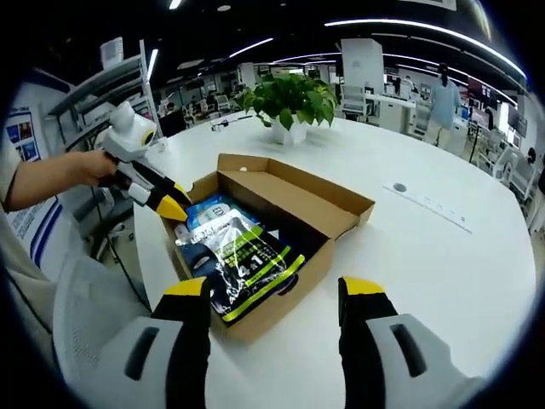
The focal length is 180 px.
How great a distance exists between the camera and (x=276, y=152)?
641 millimetres

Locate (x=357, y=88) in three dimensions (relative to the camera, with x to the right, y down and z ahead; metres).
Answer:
(1.514, -2.042, 2.516)

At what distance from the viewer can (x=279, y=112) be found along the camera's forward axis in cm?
57.7

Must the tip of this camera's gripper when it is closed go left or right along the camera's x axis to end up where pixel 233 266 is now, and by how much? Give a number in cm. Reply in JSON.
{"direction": "left", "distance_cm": 6.0}

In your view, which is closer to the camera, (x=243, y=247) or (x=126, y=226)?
(x=243, y=247)

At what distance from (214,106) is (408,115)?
543.7 cm

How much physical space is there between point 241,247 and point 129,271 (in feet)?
5.346

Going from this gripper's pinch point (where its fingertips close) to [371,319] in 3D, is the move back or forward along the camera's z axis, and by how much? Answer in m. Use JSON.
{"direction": "back", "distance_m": 0.072}

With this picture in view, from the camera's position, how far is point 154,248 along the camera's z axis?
334 millimetres

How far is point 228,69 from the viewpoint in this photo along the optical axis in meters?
4.978

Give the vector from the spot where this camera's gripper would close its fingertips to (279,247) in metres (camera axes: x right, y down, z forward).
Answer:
(-0.003, 0.004, 0.097)

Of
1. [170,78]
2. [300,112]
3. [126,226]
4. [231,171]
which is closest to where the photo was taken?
[231,171]

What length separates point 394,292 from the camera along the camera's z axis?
0.199 metres

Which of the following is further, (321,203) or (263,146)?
(263,146)

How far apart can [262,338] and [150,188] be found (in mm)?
255

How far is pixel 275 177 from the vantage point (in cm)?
44.6

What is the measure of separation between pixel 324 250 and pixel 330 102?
0.595 metres

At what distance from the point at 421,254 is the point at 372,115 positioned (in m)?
3.461

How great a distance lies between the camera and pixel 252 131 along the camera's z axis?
3.065ft

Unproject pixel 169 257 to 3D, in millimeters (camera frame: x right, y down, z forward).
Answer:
(-214, 116, 310)

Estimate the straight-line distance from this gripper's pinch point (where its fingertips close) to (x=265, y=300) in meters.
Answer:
0.060

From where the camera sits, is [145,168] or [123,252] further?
[123,252]

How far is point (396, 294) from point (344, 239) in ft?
0.455

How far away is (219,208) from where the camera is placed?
1.195ft

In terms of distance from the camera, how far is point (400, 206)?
0.339m

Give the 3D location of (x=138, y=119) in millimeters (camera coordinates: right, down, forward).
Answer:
(-192, -116, 182)

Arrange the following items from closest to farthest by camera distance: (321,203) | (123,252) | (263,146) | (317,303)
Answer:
(317,303) < (321,203) < (263,146) < (123,252)
